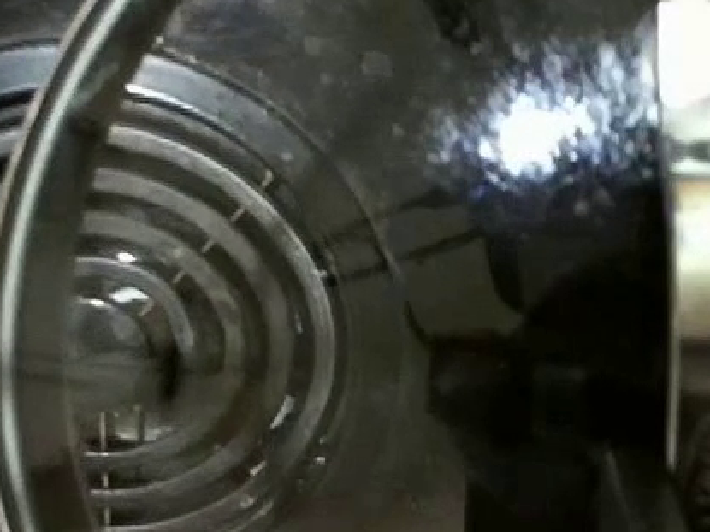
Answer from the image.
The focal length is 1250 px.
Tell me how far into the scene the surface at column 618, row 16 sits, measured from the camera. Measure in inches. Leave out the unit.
8.5
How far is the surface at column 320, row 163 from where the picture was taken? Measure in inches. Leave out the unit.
9.2
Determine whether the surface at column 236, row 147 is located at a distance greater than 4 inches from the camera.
Yes.
